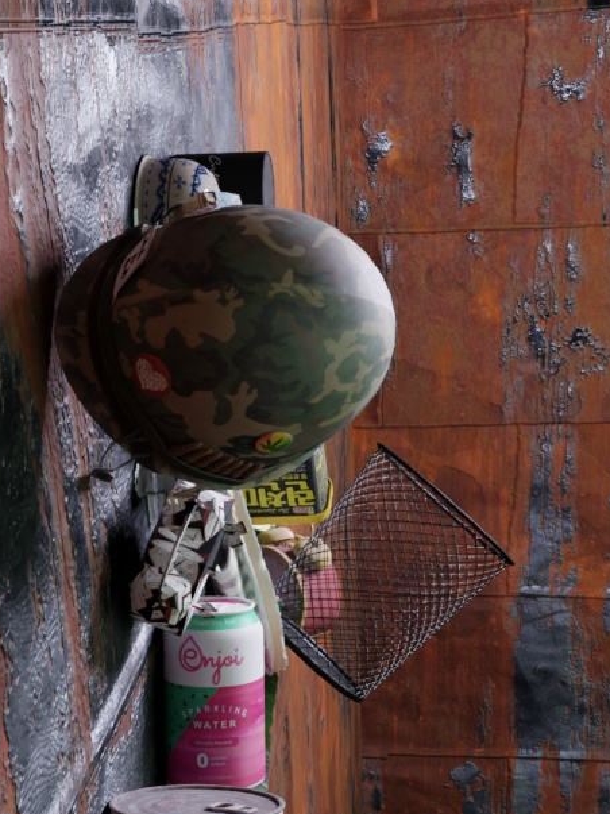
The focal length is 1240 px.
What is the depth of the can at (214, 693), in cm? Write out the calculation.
Edge pixels: (212, 597), (215, 784)
Actual size parallel to the image plane ≈ 16.5 cm
Apparent size = √((215 - 212)² + (784 - 597)²) = 187 px
Depth = focal length · actual size / apparent size = 1240 · 16.5 / 187 = 109.4 cm
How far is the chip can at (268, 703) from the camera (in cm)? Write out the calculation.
Edge pixels: (274, 632), (267, 789)
Actual size parallel to the image plane ≈ 16.4 cm
Apparent size = √((274 - 267)² + (789 - 632)²) = 157 px
Depth = focal length · actual size / apparent size = 1240 · 16.4 / 157 = 129.5 cm
